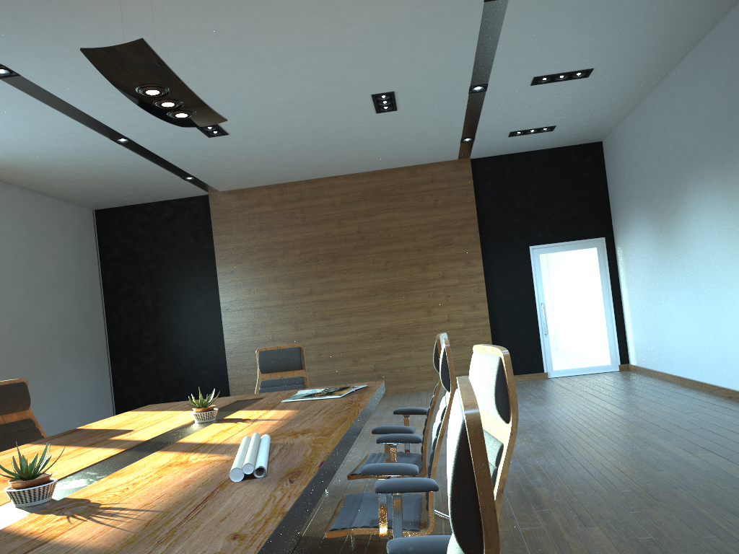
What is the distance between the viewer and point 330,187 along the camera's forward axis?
10651 mm

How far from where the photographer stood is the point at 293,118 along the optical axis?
753 centimetres

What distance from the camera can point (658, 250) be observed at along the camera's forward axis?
331 inches

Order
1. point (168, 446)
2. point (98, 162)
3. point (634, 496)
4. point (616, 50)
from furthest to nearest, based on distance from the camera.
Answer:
1. point (98, 162)
2. point (616, 50)
3. point (634, 496)
4. point (168, 446)

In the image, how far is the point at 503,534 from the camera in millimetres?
3485

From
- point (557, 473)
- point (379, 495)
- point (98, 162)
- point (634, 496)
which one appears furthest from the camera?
point (98, 162)

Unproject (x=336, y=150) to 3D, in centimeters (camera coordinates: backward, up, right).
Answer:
(-910, 222, -47)

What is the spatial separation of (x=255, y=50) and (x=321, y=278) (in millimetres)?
5335

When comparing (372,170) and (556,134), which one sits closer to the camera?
(556,134)

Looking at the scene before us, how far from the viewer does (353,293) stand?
34.7 ft

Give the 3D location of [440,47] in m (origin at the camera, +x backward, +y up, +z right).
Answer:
(-5.98, 2.43, 0.67)

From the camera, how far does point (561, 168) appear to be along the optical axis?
10.4m

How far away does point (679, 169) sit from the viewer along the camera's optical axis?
745cm

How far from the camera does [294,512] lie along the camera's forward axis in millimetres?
1600

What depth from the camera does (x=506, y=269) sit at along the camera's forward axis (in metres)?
10.4

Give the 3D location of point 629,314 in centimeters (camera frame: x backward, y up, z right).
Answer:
(-995, -13, 405)

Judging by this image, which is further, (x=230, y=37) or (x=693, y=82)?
(x=693, y=82)

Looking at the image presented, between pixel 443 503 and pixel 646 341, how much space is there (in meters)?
6.30

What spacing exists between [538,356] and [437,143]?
378 cm

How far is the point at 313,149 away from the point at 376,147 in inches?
36.2

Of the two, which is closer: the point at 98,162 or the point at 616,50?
the point at 616,50

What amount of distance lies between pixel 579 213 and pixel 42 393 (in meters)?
8.62

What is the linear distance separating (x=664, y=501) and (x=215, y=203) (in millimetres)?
8812
